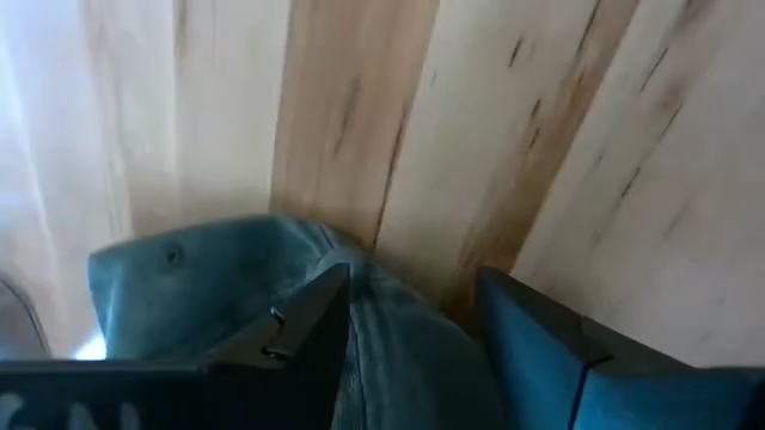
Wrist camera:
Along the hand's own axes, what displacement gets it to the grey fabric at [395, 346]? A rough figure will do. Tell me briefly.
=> I'd say 1 cm to the left, 2 cm down and 0 cm back.
